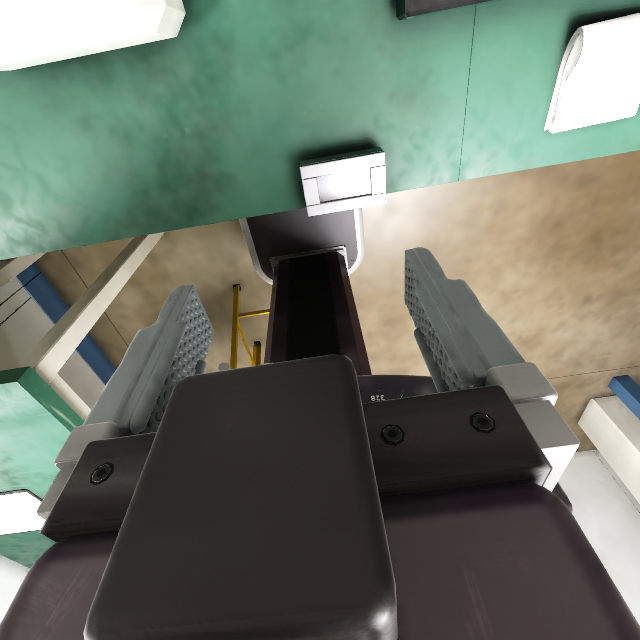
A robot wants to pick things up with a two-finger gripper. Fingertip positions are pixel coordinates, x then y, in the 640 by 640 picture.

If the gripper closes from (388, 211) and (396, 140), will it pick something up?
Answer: No

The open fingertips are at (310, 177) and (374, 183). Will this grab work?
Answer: No

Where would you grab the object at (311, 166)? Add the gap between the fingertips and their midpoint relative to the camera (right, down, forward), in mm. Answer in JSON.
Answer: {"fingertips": [[338, 144], [346, 212]], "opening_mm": 82, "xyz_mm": [29, -176, 421]}

